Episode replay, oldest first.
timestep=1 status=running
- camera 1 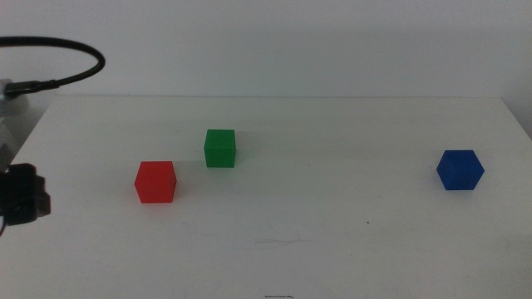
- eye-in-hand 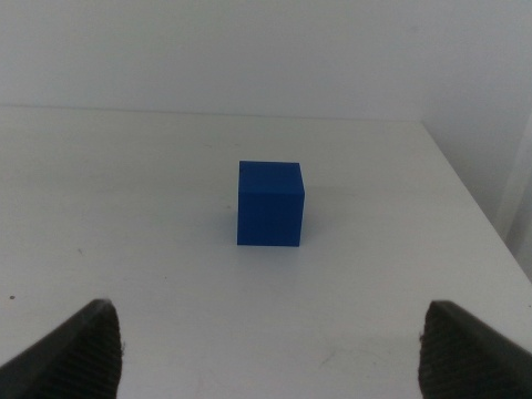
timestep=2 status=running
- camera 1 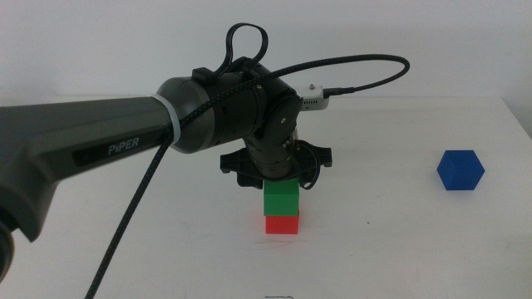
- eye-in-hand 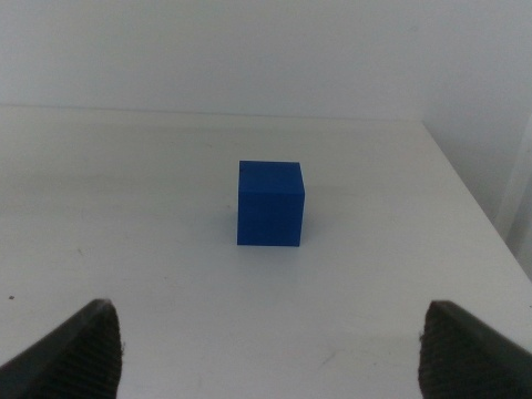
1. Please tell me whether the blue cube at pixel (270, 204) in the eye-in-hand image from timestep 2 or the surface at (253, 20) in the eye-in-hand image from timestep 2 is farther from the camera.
surface at (253, 20) in the eye-in-hand image from timestep 2
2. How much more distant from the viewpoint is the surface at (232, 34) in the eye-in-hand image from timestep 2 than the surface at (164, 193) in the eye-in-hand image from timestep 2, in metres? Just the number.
0.130
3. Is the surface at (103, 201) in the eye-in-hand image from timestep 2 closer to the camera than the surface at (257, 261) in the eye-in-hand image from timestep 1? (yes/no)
No
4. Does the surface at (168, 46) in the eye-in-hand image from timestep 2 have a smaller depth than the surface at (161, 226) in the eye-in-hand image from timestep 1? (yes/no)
No
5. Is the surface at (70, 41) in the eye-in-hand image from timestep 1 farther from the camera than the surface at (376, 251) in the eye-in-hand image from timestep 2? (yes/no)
Yes
